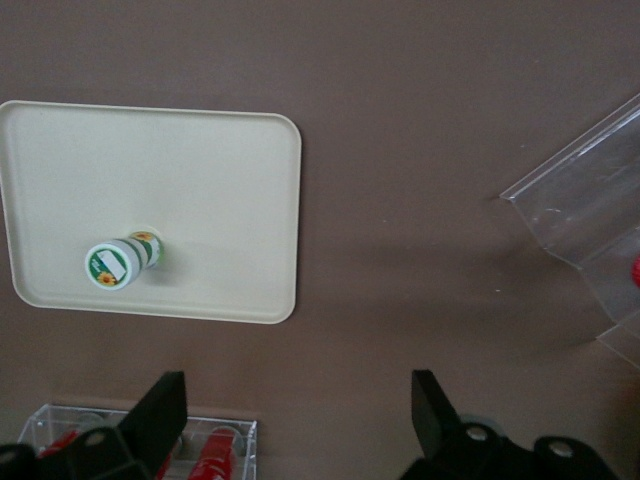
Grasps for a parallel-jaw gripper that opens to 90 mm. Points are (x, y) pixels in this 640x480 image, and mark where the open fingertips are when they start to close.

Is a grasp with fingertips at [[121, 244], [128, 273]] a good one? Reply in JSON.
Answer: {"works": false, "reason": "too_narrow"}

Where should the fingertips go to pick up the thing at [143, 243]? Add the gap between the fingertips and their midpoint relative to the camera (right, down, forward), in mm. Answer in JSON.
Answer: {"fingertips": [[107, 231], [139, 287]], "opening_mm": 76, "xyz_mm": [-240, 24, 457]}

